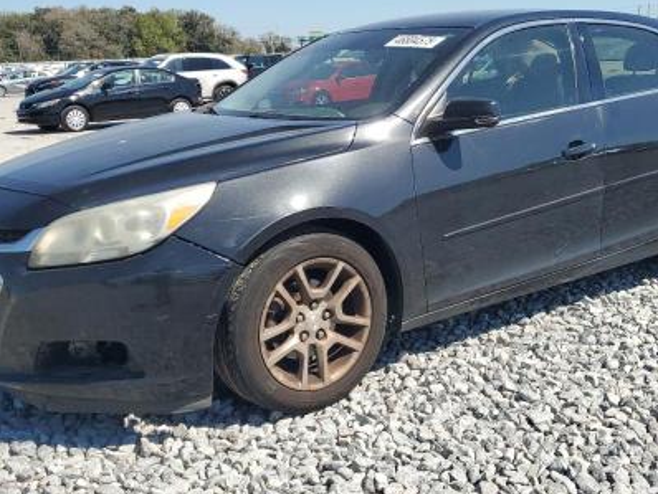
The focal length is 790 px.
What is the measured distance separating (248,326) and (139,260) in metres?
0.47

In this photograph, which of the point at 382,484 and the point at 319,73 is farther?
the point at 319,73

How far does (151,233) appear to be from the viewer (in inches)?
116

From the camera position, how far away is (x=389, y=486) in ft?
8.96

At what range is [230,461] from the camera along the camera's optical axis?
2993 mm

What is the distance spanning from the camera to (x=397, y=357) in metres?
3.82

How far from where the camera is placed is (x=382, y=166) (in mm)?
3304

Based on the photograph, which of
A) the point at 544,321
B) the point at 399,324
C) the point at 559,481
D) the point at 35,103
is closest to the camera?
the point at 559,481

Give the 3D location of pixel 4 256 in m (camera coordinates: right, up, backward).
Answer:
(-1.18, -0.03, -3.02)

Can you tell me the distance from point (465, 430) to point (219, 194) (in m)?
1.31

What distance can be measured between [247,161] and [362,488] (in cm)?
131

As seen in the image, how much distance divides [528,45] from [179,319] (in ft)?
7.24

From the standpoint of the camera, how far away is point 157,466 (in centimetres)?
299

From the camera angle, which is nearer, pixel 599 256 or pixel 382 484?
pixel 382 484

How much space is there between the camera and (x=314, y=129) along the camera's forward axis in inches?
133

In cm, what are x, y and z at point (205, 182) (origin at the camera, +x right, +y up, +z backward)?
(-46, 24, -303)

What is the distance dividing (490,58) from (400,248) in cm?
110

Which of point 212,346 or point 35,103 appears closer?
point 212,346

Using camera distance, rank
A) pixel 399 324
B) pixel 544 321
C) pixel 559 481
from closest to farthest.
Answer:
pixel 559 481, pixel 399 324, pixel 544 321

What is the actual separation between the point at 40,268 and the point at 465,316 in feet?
7.29

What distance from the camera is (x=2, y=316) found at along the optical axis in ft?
9.92

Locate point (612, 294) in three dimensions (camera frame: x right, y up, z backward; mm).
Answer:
(1622, -275, -4436)

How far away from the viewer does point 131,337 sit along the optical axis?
9.69 feet
